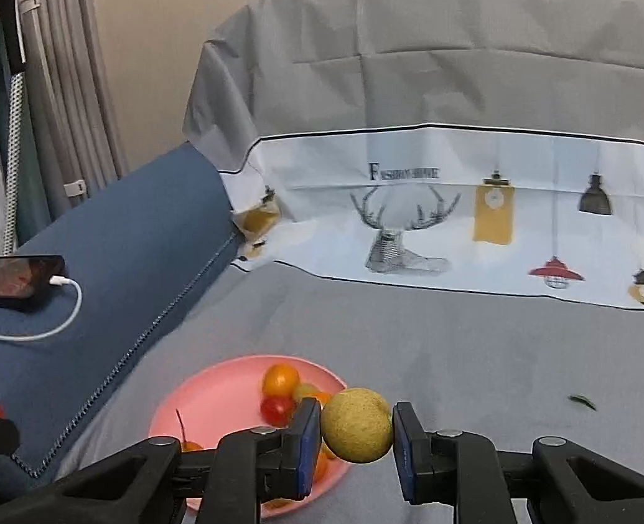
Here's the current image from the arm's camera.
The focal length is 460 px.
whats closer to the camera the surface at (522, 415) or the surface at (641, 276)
the surface at (522, 415)
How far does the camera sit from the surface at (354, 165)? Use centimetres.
about 75.8 cm
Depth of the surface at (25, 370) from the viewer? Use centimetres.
about 35.4 cm
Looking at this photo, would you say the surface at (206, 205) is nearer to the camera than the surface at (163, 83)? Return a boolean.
true
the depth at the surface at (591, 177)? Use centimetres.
about 64.2 cm
